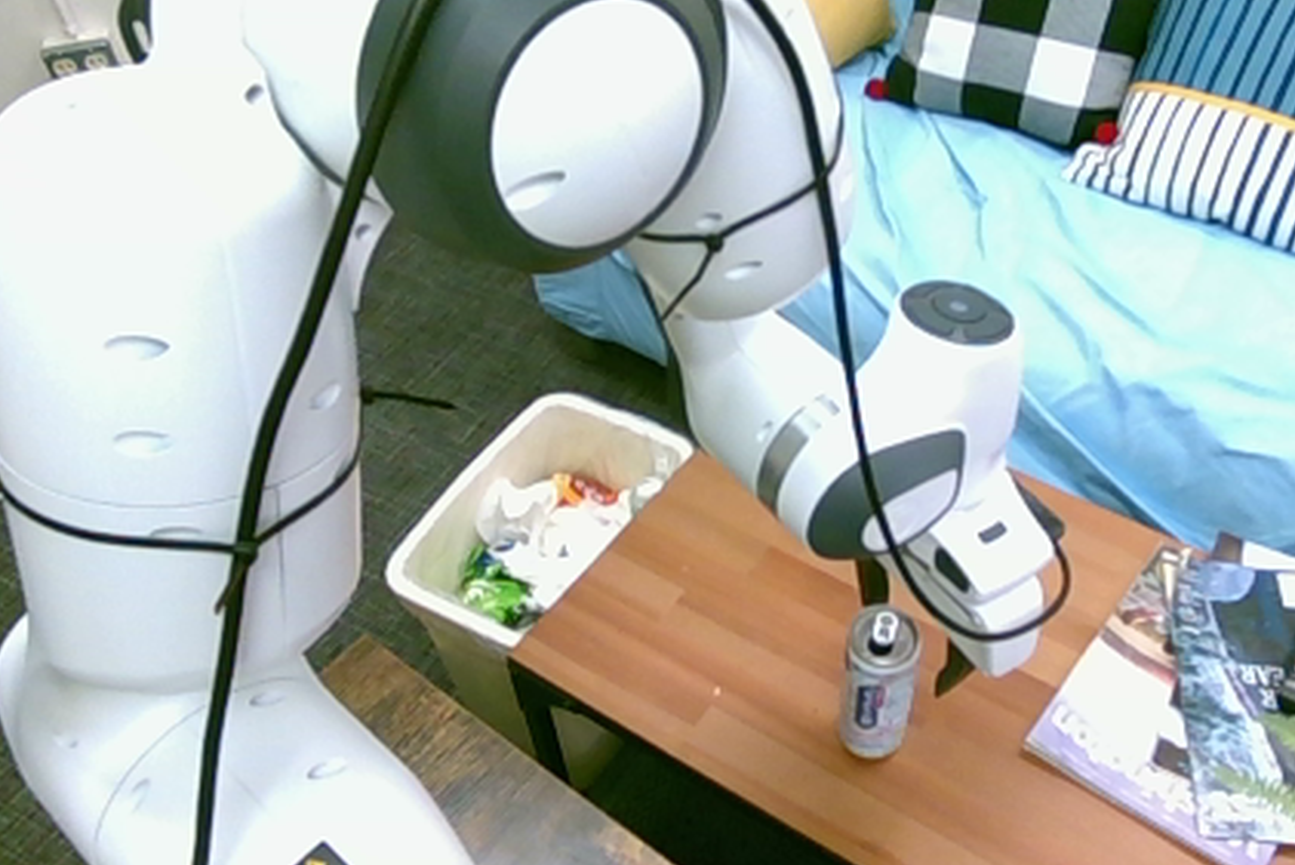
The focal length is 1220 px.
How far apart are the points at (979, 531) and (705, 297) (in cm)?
33.0
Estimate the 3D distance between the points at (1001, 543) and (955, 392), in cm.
12.9
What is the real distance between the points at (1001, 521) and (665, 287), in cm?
34.4
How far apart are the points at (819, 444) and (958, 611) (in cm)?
21.1
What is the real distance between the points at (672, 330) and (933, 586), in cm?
28.4
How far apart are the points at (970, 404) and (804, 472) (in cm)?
10.6
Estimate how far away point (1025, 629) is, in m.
0.800
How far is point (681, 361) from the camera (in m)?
0.722
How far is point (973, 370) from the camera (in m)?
0.691
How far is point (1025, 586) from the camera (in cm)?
78.8
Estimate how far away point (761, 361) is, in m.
0.724
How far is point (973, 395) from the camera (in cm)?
70.2
